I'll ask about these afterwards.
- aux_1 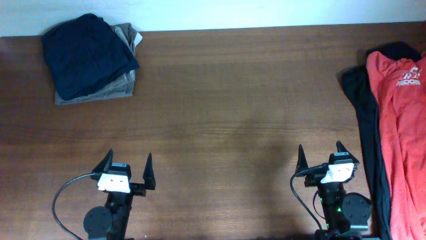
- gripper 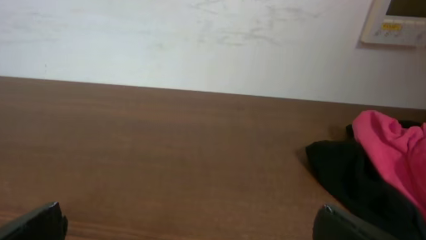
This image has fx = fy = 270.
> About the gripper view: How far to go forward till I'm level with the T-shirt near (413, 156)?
That'd be 23.7 cm.
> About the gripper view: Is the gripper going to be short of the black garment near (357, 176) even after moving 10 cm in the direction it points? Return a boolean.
True
